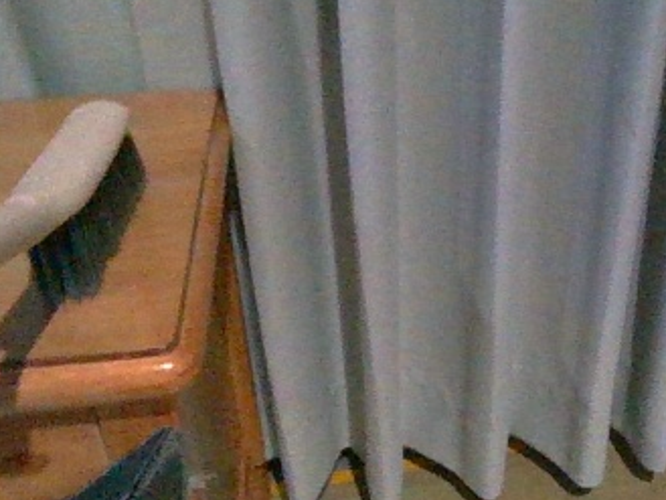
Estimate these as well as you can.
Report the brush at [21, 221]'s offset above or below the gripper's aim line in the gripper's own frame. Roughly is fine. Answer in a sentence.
Move 98 mm down.
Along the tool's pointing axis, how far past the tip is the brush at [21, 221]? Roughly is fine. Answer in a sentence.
The brush at [21, 221] is 268 mm ahead.
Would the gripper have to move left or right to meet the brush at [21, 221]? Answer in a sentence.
It's left for the brush at [21, 221].
